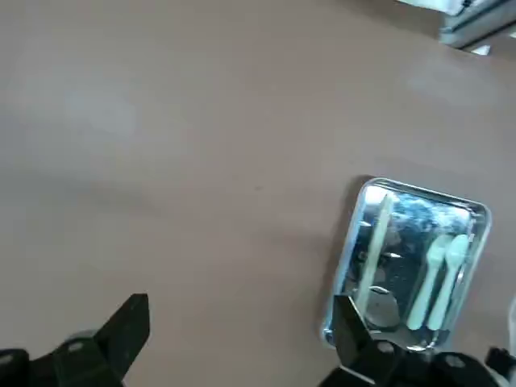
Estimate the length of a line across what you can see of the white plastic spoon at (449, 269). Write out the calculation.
Real size ≈ 15.6 cm
Edge pixels: (429, 328), (462, 235)
Size in pixels = √((462 − 429)² + (328 − 235)²) = 99 px
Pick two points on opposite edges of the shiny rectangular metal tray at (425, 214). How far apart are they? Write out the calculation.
Real size ≈ 20.2 cm
Edge pixels: (341, 255), (467, 292)
Size in pixels = √((467 − 341)² + (292 − 255)²) = 131 px
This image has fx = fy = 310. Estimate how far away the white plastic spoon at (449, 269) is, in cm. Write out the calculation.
Depth = focal length × real size ÷ size in pixels = 310 × 15.6 ÷ 99 = 48.8 cm
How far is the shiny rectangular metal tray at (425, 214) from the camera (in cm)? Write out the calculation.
Depth = focal length × real size ÷ size in pixels = 310 × 20.2 ÷ 131 = 47.8 cm
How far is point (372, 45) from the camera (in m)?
0.436
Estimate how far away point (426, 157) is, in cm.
46.0
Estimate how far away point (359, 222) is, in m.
0.464
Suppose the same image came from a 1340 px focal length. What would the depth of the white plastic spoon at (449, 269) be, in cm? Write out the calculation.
Depth = focal length × real size ÷ size in pixels = 1340 × 15.6 ÷ 99 = 211.2 cm
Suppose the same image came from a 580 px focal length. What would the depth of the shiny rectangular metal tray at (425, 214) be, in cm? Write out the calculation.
Depth = focal length × real size ÷ size in pixels = 580 × 20.2 ÷ 131 = 89.4 cm
